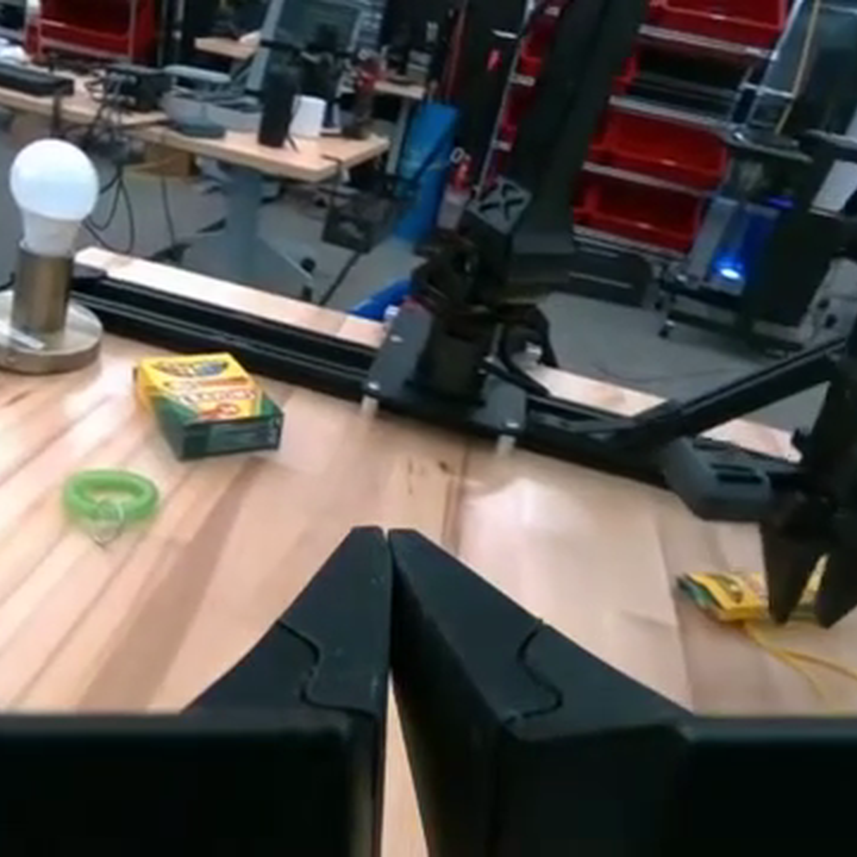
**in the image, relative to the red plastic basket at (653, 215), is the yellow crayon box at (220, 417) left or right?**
left

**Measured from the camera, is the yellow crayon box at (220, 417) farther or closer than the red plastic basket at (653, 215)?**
closer

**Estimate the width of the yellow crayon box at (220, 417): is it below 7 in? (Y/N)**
Y

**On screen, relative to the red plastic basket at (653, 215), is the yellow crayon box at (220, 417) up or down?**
down

